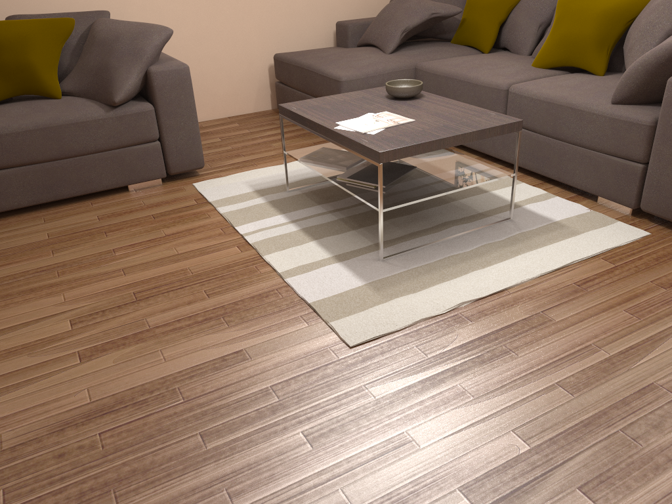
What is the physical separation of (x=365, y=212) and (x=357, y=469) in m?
1.84

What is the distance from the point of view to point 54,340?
2.38 metres

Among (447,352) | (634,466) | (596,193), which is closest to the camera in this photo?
(634,466)

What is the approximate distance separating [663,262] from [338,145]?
64.3 inches

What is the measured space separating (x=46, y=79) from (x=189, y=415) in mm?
2746

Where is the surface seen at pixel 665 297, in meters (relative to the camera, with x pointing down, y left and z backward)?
(0.19, -1.39, -2.46)

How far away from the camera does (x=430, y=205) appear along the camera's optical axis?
341 centimetres

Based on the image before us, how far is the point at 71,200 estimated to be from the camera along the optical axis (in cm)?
375

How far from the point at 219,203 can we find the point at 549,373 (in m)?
2.23

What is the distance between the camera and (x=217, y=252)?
3.01 meters

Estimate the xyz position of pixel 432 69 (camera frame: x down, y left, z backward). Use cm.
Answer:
(-134, -71, -429)

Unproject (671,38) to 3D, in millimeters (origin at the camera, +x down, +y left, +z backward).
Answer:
(-1063, -1668, -2897)

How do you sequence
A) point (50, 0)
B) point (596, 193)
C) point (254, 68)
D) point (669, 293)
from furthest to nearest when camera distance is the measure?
point (254, 68), point (50, 0), point (596, 193), point (669, 293)

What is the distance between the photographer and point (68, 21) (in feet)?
12.4

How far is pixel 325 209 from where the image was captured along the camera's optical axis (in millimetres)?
3428

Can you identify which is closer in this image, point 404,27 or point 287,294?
point 287,294

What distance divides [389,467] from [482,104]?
9.35 ft

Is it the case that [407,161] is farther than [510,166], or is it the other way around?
[510,166]

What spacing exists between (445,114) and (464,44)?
2162 millimetres

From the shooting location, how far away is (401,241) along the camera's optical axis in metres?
3.01

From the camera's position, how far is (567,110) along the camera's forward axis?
3.31 m

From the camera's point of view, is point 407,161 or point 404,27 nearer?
point 407,161

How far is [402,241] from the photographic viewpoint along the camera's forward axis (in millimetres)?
3003
